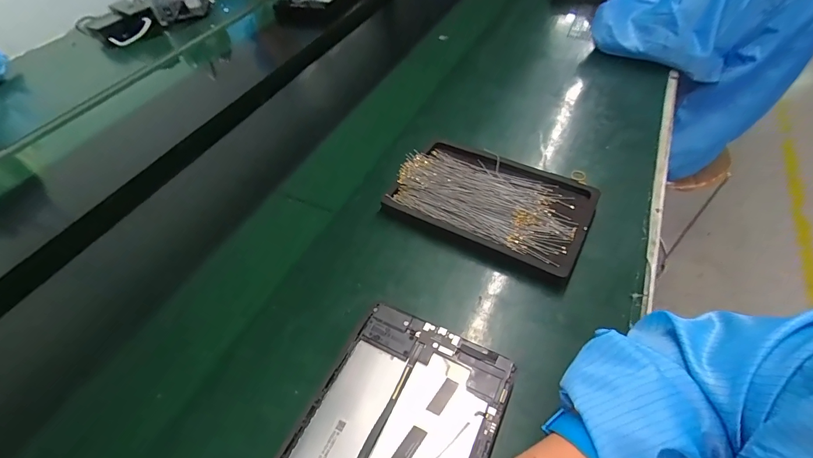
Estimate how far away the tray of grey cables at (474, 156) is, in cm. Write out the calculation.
Endpoints: (391, 186), (575, 265)
Real span ≈ 26.7 cm
Span in the image = √((575 - 391)² + (265 - 186)²) = 200 px
Focal length ≈ 380 px
Depth = focal length × real span / span in the image = 380 × 26.7 / 200 = 50.7 cm
